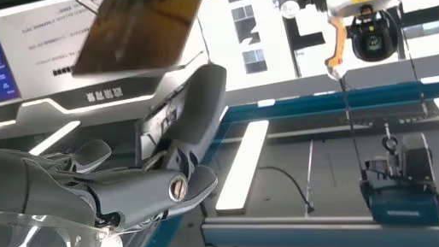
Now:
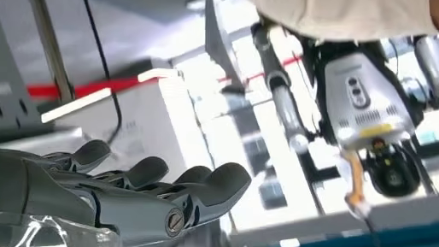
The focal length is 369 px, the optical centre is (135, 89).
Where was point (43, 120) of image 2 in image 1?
out of view
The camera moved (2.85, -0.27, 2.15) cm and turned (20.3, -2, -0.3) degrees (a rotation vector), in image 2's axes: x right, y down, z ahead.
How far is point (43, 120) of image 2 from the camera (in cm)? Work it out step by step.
In image 1: out of view, so can't triangulate
Depth ≈ 118.4 cm
